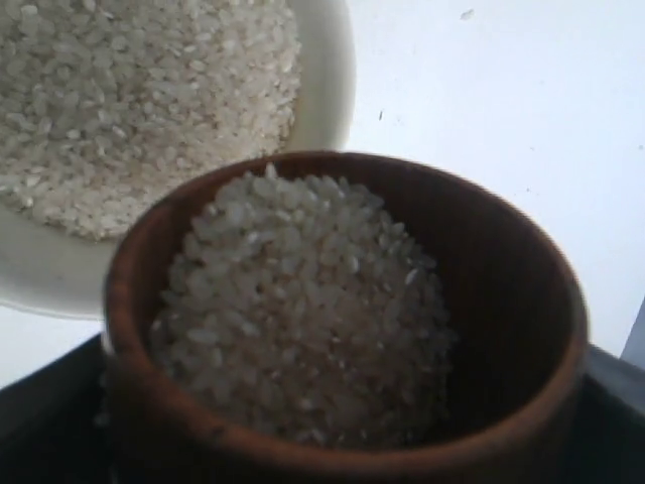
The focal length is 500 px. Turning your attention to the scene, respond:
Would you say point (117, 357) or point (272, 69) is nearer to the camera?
point (117, 357)

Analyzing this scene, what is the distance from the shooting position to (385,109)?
0.23 metres

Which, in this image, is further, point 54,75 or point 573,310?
point 54,75

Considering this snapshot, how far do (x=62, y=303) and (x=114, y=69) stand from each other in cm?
6.6

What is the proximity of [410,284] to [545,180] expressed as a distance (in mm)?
244

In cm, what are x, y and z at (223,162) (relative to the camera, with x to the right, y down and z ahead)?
(-3.2, -1.9, 16.3)

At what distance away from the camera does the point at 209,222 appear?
0.10 m

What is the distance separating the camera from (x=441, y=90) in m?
0.24

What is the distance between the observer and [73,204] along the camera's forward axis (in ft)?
0.48

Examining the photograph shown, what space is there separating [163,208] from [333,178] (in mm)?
39

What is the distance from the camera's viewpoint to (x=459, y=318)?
0.11 metres

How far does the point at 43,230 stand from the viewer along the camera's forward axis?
0.14 metres

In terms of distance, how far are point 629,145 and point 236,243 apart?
0.34 metres

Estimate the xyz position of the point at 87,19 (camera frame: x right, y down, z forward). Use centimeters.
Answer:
(-6.1, -5.2, 12.9)

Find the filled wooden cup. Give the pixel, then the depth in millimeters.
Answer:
(524, 314), 96 millimeters

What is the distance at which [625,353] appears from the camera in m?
0.47

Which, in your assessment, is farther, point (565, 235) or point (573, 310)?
point (565, 235)

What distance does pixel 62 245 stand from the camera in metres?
0.15
